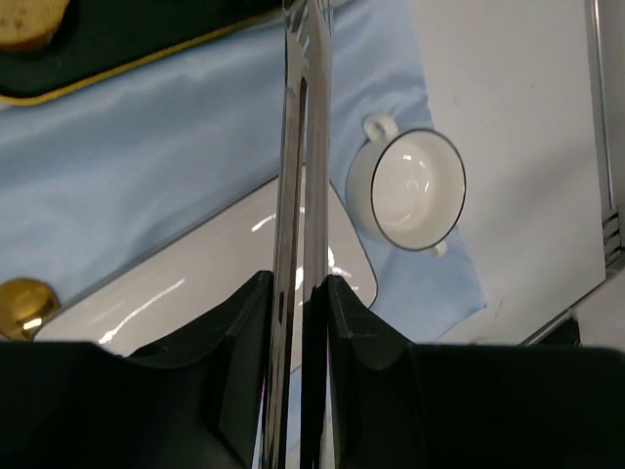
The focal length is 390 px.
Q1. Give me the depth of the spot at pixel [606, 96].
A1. 517 millimetres

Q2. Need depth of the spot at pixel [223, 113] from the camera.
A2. 295 millimetres

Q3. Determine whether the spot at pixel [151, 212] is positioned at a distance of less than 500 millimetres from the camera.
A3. Yes

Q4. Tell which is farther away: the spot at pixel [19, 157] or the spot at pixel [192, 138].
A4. The spot at pixel [192, 138]

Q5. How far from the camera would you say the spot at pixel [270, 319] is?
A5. 137 millimetres

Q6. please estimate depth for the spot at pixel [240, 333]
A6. 95 millimetres

